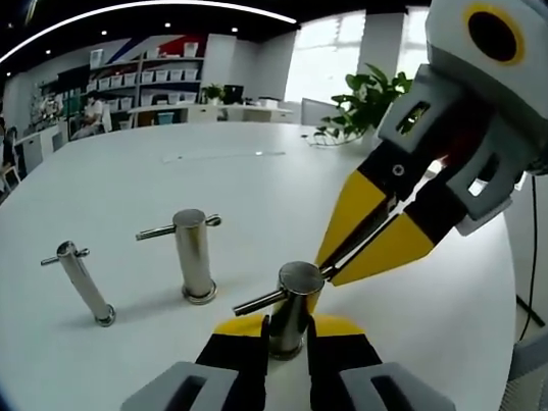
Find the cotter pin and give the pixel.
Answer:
(253, 302)

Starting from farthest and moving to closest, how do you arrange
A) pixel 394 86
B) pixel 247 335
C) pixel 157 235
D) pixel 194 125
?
pixel 194 125
pixel 394 86
pixel 157 235
pixel 247 335

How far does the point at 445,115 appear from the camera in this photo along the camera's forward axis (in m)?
0.075

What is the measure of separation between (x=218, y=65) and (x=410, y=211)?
18.089 feet

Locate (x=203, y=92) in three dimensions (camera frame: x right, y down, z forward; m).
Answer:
(-1.095, -1.765, 2.892)

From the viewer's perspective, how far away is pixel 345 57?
2644mm

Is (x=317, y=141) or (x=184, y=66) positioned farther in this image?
(x=184, y=66)

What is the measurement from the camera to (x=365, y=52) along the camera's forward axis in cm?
220.0

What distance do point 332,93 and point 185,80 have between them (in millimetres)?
3212

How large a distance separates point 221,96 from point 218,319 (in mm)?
3350

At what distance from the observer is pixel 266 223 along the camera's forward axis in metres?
0.238

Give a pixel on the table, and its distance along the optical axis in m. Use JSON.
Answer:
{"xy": [249, 173], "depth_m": 0.374}

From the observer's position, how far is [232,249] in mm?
193

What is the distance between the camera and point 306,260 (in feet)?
0.630

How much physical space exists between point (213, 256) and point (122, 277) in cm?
8.4

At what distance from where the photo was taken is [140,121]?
3.584 meters

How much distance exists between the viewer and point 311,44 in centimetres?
317.6

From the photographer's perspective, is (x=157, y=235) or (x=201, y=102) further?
(x=201, y=102)

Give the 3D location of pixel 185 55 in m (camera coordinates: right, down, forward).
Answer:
(-2.006, -3.393, 3.681)
